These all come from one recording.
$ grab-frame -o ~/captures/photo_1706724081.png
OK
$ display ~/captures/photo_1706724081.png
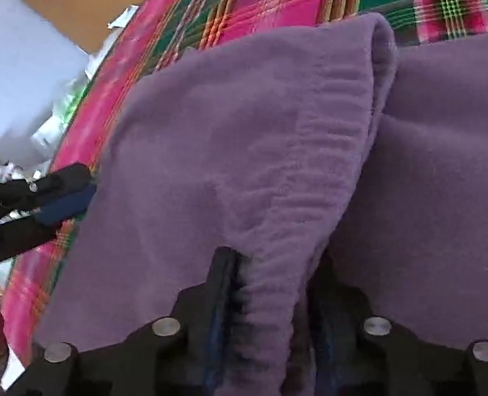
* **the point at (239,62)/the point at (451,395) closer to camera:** the point at (451,395)
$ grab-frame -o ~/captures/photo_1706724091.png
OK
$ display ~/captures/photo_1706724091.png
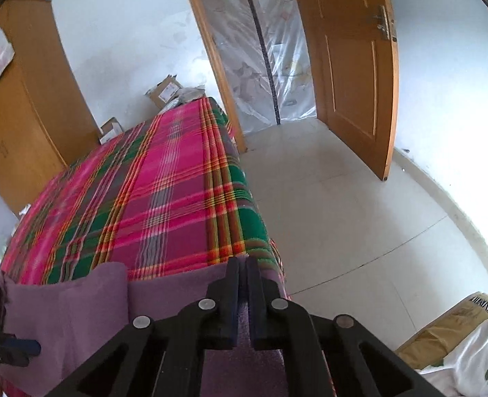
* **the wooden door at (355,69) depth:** 94.3 centimeters
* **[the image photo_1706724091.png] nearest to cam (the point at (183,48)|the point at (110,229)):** the point at (110,229)
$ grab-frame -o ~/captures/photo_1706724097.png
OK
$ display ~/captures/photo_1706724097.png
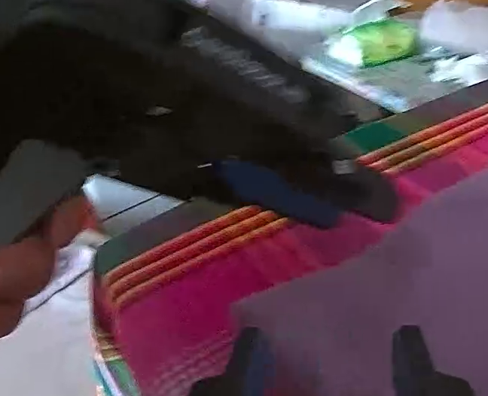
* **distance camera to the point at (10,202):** 11.0 centimeters
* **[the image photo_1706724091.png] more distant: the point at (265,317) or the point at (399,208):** the point at (399,208)
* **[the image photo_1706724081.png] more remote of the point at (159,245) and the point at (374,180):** the point at (159,245)
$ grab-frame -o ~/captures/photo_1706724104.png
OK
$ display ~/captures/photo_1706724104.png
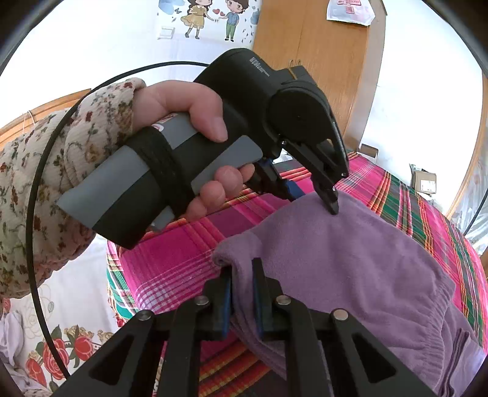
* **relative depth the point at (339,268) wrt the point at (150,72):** -58.5 centimeters
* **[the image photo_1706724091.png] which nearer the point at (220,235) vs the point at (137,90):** the point at (220,235)
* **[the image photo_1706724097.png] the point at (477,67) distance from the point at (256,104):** 60.5 centimeters
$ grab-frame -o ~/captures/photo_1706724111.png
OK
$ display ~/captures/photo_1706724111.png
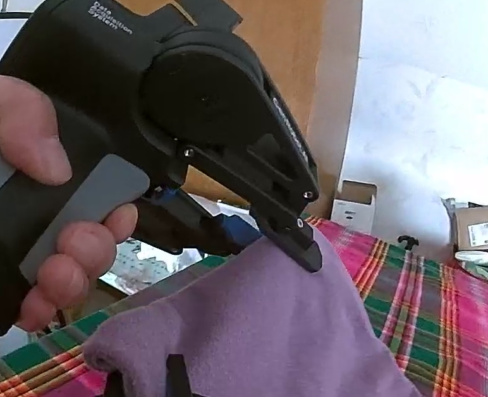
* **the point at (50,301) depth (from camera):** 10.4 centimeters
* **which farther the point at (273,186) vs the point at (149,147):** the point at (273,186)
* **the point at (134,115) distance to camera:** 12.1 centimeters
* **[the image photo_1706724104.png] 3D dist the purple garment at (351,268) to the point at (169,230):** 16.6 centimeters
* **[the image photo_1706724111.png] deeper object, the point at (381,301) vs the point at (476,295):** the point at (476,295)
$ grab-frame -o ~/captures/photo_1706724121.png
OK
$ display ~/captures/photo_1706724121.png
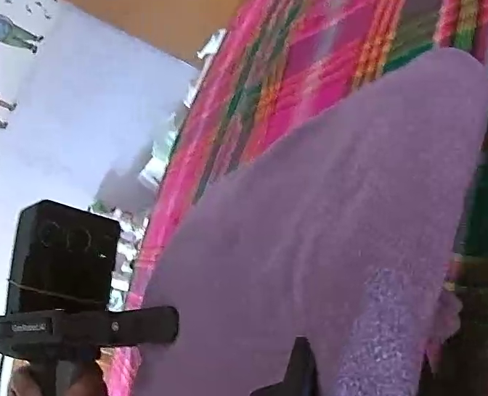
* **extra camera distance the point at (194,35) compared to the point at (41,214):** 120.8 centimeters
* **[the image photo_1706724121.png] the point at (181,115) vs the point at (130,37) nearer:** the point at (181,115)
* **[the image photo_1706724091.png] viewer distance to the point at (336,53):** 105.1 centimeters
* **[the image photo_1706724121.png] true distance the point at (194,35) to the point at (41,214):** 134.3 centimeters
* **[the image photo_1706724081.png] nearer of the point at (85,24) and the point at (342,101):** the point at (342,101)
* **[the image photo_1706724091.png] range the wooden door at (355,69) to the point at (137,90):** 141.0 centimeters
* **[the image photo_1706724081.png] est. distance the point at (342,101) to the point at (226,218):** 5.8 centimeters
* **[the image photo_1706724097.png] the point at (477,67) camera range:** 58.2 centimeters
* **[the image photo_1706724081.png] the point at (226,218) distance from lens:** 13.2 centimeters
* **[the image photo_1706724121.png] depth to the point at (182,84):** 172.1 centimeters
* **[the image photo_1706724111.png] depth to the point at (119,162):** 13.1 centimeters
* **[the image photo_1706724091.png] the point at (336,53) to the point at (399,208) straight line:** 104.4 centimeters
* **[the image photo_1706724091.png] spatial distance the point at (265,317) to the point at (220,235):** 10.9 centimeters
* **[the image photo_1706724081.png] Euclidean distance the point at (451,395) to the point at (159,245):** 13.2 centimeters
